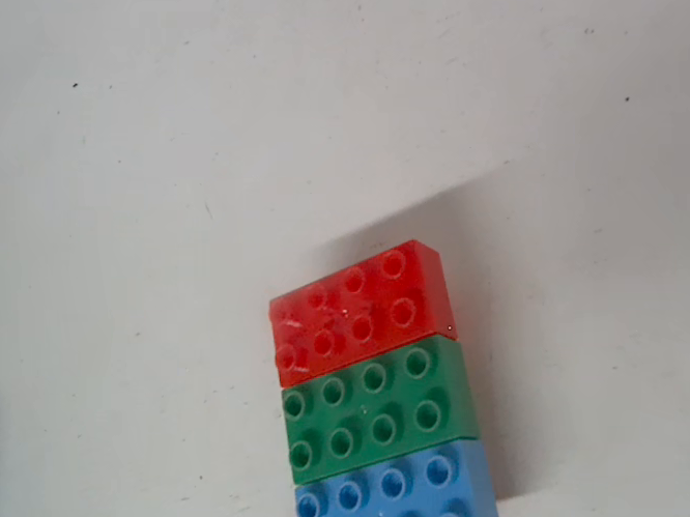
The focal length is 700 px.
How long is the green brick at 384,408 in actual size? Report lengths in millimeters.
66 mm
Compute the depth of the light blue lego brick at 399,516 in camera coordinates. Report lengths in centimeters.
21.9 cm
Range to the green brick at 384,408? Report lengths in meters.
0.230 m
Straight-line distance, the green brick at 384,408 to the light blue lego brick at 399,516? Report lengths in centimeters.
3.2 cm
